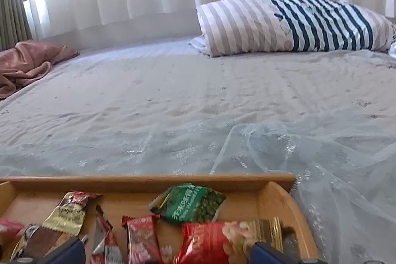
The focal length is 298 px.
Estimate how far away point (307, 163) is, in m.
0.30
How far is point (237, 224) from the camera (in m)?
0.22
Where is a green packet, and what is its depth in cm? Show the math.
Pixel: (191, 202)
Edges: (148, 206), (223, 201)
Size in pixels = sqrt((223 - 148)^2 + (206 - 201)^2) = 75 px
Real size ≈ 7.2 cm
Distance = focal length * real size / size in pixels = 298 * 7.2 / 75 = 28.6 cm
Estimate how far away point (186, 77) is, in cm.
74.5
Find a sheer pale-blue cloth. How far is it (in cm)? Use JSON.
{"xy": [351, 164], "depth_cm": 27.8}
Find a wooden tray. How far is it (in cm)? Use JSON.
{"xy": [287, 204], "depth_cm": 24.0}
